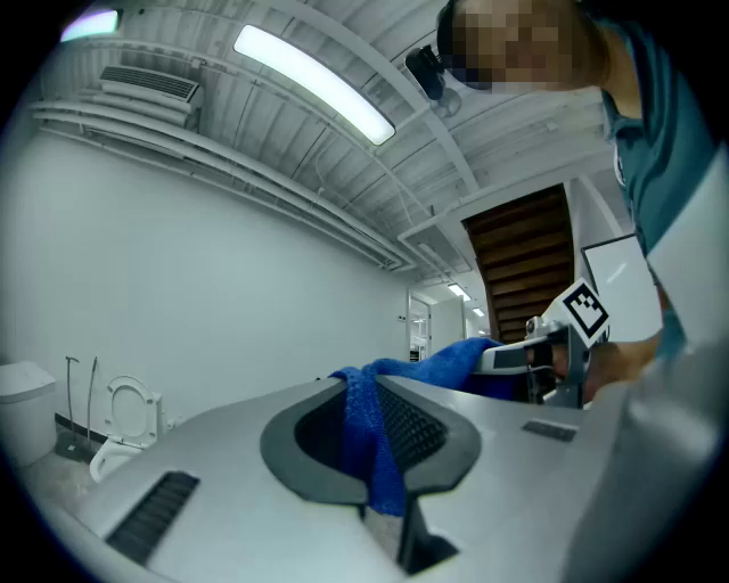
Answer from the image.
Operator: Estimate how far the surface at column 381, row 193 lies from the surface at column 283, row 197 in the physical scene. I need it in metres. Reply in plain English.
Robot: They're about 1.10 m apart.
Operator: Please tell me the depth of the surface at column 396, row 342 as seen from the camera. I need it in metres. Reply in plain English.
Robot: Somewhere near 2.78 m.
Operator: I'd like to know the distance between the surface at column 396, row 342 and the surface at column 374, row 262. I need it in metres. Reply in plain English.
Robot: Looks like 1.38 m.
